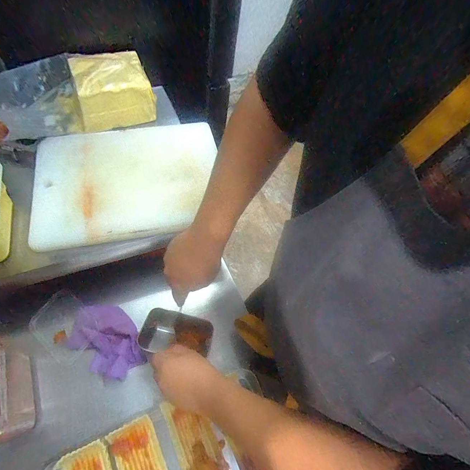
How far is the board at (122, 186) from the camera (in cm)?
57.6
